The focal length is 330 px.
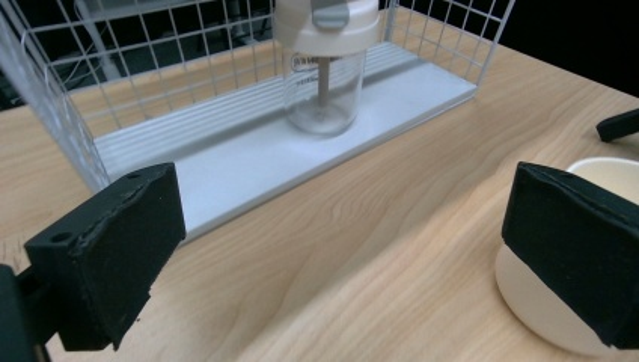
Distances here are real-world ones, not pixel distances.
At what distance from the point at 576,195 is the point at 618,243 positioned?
0.036 ft

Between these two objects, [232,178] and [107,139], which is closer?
[232,178]

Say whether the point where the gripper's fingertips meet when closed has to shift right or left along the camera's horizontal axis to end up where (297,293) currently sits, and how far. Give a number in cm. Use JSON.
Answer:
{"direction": "left", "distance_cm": 2.5}

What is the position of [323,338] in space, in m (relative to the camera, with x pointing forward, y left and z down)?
(0.201, -0.002, 0.097)

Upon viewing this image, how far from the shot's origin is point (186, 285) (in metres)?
0.22

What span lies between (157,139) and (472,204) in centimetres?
28.9

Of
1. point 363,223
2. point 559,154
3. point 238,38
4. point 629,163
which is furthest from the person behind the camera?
point 238,38

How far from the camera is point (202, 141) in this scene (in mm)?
303

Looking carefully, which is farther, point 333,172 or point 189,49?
point 189,49

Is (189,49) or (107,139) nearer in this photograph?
(107,139)

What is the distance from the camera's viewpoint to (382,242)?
25.1 cm

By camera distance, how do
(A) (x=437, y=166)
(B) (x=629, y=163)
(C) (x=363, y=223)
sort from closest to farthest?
(B) (x=629, y=163), (C) (x=363, y=223), (A) (x=437, y=166)

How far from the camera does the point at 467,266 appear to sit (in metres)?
0.24

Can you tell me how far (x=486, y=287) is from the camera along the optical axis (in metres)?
0.23

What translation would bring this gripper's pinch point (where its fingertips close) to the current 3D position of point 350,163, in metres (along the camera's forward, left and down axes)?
(0.200, -0.019, -0.019)

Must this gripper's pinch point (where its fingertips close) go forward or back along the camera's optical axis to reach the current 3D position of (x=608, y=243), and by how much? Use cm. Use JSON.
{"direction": "back", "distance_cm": 5.5}

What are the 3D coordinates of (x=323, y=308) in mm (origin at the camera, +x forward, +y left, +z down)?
(214, -2, 83)

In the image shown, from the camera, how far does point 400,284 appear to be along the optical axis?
228 mm

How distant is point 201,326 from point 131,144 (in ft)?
0.60

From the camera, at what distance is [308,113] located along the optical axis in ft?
0.95

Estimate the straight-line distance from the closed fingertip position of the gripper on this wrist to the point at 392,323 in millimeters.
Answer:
137

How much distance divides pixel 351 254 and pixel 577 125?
32.2cm

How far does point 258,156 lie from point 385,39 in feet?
0.99

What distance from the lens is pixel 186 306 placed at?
21.1 centimetres

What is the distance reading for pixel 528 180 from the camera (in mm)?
73

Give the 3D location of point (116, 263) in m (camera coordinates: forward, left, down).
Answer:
(0.061, 0.038, 0.015)

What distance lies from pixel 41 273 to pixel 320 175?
25.0 cm
